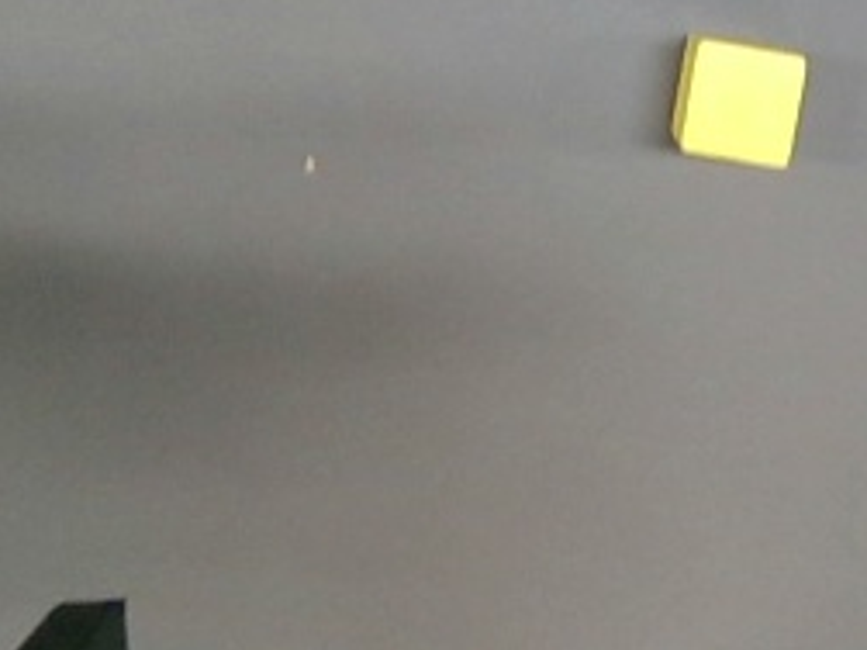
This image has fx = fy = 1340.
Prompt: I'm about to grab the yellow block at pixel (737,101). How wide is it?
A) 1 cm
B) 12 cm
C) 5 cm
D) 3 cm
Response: C) 5 cm

